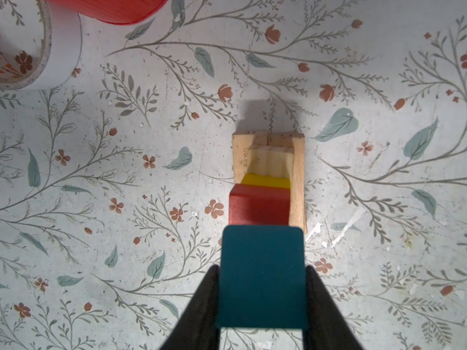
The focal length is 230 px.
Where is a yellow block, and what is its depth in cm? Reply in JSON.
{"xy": [266, 181], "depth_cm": 13.8}
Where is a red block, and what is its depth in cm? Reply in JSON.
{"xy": [258, 205], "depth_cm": 11.4}
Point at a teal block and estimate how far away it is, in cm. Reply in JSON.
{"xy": [262, 277], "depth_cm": 8.1}
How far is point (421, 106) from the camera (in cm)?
16.8
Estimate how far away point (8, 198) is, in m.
0.229
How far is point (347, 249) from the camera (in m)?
0.198
